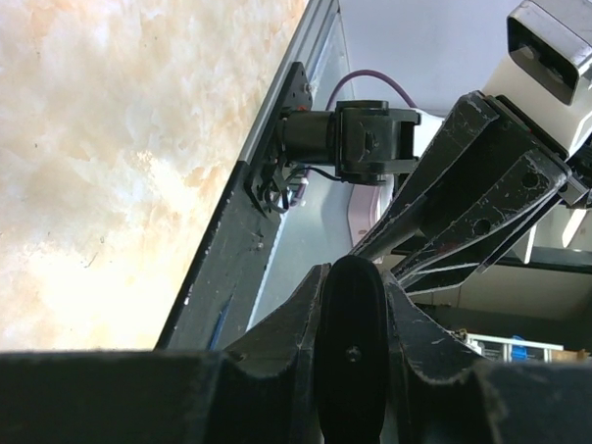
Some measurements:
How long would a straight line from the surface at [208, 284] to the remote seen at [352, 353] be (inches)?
12.1 inches
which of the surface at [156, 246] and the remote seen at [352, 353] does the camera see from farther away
the surface at [156, 246]
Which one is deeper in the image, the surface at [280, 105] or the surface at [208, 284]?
the surface at [280, 105]
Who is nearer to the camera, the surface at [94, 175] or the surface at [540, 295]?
the surface at [94, 175]
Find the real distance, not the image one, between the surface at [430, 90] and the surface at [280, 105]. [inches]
16.1 inches
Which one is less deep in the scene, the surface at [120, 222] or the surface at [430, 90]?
the surface at [120, 222]
